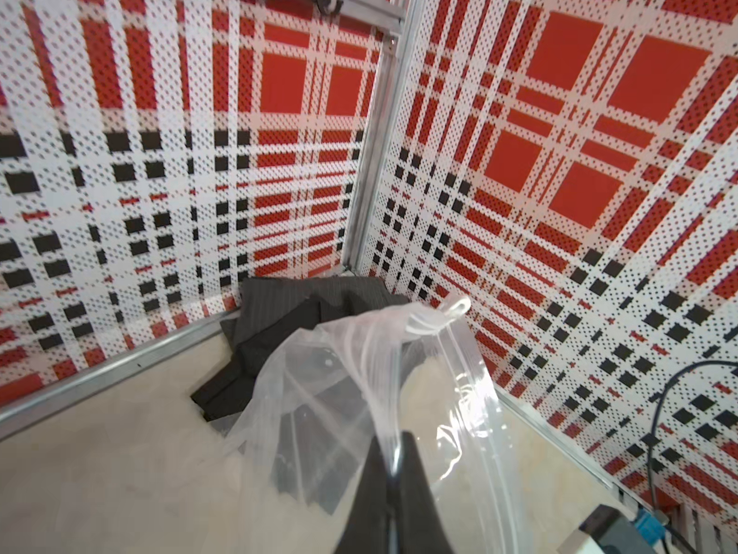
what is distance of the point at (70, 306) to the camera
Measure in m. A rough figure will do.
0.41 meters
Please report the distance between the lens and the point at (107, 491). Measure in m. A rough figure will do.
0.35 meters
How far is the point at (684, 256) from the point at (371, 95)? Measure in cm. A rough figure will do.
53 centimeters
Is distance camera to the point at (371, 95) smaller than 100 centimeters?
yes
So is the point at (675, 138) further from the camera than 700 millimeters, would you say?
no
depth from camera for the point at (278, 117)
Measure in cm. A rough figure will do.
46 centimeters
